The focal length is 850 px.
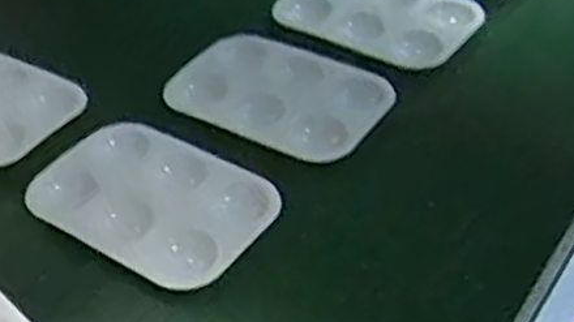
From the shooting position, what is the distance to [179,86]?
1.734 ft

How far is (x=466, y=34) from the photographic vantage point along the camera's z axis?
22.39 inches

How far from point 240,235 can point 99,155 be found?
101mm

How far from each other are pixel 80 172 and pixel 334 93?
15.8 cm

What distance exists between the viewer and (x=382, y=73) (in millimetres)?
527

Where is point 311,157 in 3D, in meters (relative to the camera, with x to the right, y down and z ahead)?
(0.013, -0.002, 0.471)

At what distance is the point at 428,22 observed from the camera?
57.0cm

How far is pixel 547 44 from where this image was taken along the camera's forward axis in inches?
30.78

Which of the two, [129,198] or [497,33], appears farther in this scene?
[497,33]

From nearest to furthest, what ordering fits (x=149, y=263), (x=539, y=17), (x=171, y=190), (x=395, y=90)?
(x=149, y=263), (x=171, y=190), (x=395, y=90), (x=539, y=17)

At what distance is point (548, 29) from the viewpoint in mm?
782

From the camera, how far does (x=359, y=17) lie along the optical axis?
582 mm

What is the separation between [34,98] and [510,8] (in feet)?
1.534

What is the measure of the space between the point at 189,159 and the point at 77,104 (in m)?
0.089

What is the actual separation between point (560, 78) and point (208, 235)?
1.549ft

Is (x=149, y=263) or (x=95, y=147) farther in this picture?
(x=95, y=147)

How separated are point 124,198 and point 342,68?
165 mm

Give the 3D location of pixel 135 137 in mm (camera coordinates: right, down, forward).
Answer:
(-87, -13, 485)

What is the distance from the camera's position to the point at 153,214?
439 millimetres

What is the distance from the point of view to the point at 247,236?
16.78 inches

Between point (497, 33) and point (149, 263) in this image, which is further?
point (497, 33)

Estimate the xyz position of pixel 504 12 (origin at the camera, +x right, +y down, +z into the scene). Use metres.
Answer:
(0.196, -0.134, 0.808)

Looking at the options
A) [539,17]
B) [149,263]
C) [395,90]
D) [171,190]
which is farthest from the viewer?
[539,17]
